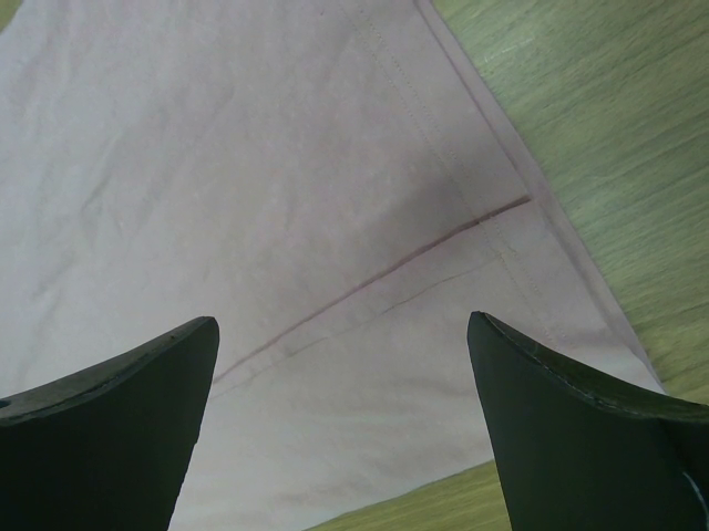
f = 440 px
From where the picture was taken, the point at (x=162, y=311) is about 26.3 centimeters away.
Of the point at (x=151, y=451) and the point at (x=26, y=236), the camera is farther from the point at (x=26, y=236).
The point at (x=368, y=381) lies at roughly 24.6 centimeters from the camera.
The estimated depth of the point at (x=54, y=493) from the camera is 7.0 centimeters.
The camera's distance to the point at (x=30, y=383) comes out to 30.7 centimeters.
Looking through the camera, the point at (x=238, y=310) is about 25.1 centimeters away.
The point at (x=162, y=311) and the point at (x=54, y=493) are 20.5 centimeters apart.
